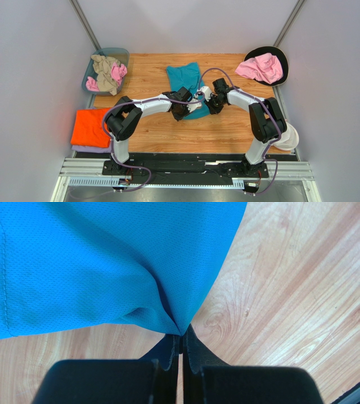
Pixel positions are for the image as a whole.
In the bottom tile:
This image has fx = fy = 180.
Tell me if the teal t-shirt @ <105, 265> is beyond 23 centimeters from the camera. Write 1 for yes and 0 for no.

0

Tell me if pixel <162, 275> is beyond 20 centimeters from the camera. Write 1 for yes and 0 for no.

0

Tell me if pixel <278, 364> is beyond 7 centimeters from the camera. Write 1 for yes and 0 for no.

1

